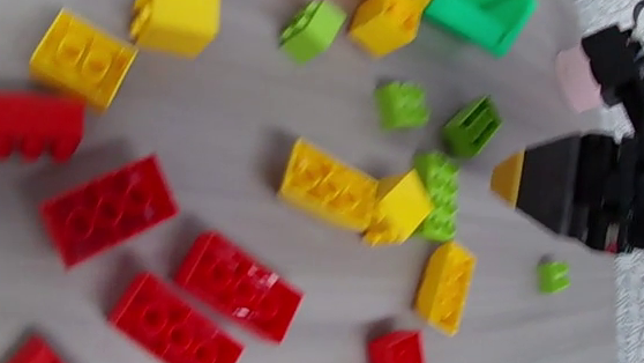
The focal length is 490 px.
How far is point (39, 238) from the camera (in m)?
0.21
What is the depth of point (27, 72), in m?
0.21
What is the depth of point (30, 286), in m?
0.20
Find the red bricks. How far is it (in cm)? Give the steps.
Position in the image: (237, 284)
Edge pixels: (222, 314), (258, 261)
Size in pixels = √((258 − 222)² + (314 − 261)²) = 64 px
Actual size ≈ 3.4 cm
Distance from the camera = focal length × actual size ÷ size in pixels = 490 × 3.4 ÷ 64 = 26.0 cm
